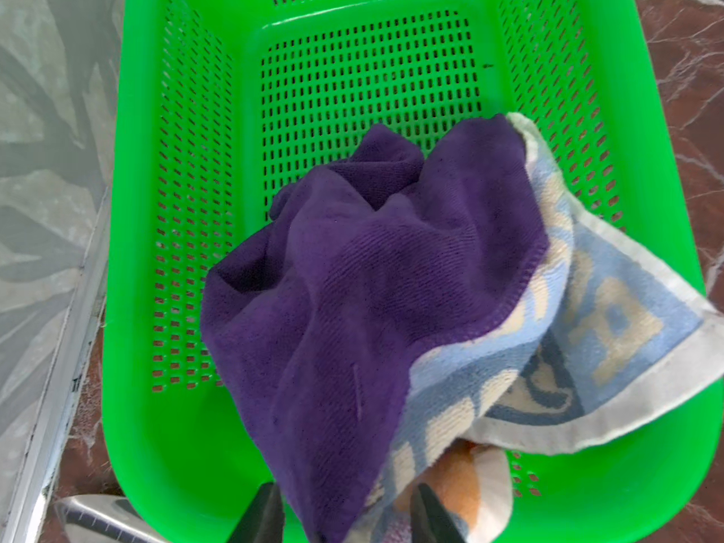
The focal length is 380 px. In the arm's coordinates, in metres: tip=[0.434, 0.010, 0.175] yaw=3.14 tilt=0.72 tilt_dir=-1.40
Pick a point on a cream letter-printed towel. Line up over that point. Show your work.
Cream letter-printed towel: at (616, 329)
Where the gripper would land: (349, 500)
Gap right in the picture ≈ 0.106 m
Gap up in the picture ≈ 0.049 m
Picture right, in the arm's axes = (cos(yaw), sin(yaw)) = (cos(3.14), sin(3.14)) = (-1.000, 0.002)
Picture up, in the arm's axes = (-sin(yaw), cos(yaw)) = (-0.002, -1.000)
Move = gap right × picture right + gap up × picture up = 0.106 × (-1.000, 0.002) + 0.049 × (-0.002, -1.000) = (-0.106, -0.049) m
New position = tip + move = (0.434, 0.010) + (-0.106, -0.049) = (0.328, -0.039) m
Length of the move = √((-0.106)² + (-0.049)²) = 0.117 m
Lined up already (within 0.02 m)? 0.117 ≥ 0.02, so no
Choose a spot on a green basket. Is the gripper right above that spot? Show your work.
Green basket: at (183, 188)
Where the gripper would land: (349, 500)
Gap right in the picture ≈ -0.113 m
Gap up in the picture ≈ 0.142 m
Picture right, in the arm's axes = (cos(yaw), sin(yaw)) = (cos(3.14), sin(3.14)) = (-1.000, 0.002)
Picture up, in the arm's axes = (-sin(yaw), cos(yaw)) = (-0.002, -1.000)
Move = gap right × picture right + gap up × picture up = -0.113 × (-1.000, 0.002) + 0.142 × (-0.002, -1.000) = (0.113, -0.142) m
New position = tip + move = (0.434, 0.010) + (0.113, -0.142) = (0.547, -0.132) m
Length of the move = √(0.113² + (-0.142)²) = 0.181 m
Lined up (within 0.02 m)? 0.181 ≥ 0.02, so no
